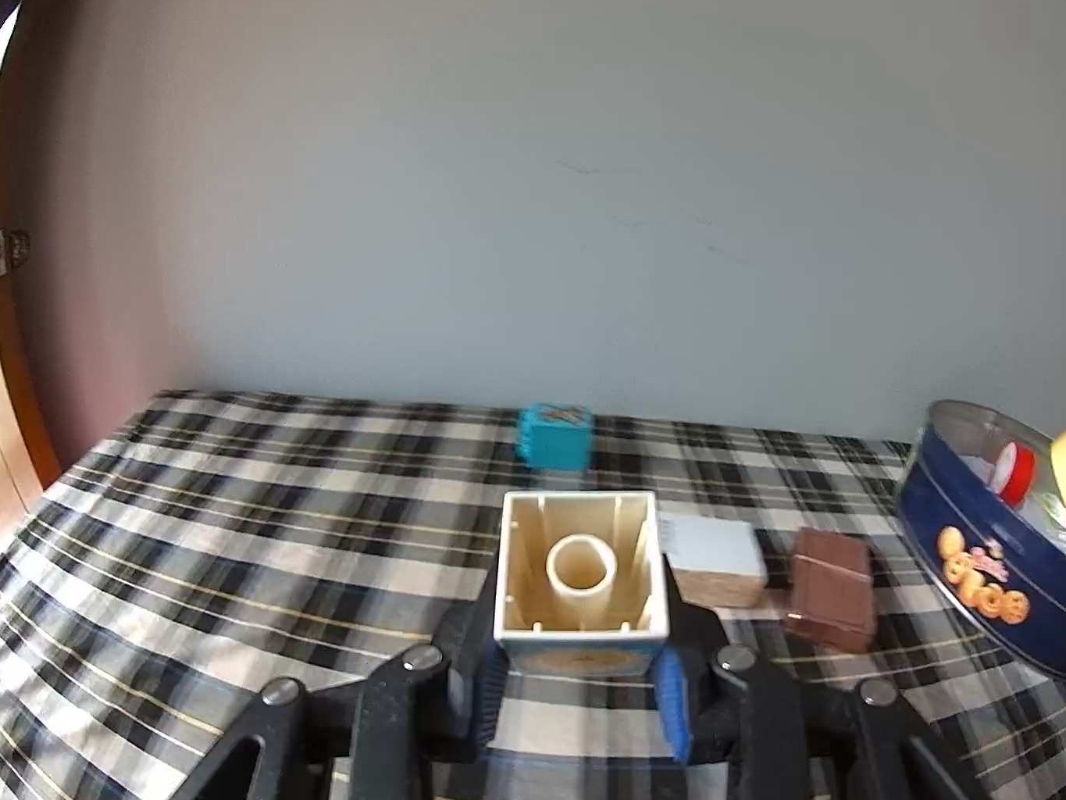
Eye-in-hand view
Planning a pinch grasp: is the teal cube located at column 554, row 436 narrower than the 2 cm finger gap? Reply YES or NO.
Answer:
NO
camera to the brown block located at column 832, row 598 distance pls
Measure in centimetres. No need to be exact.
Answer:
19 cm or so.
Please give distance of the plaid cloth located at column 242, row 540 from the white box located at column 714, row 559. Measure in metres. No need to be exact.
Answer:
It's about 0.24 m.
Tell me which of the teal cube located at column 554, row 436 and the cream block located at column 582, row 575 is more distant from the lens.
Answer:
The teal cube is more distant.
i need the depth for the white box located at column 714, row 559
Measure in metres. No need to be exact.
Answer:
It's about 0.20 m away.
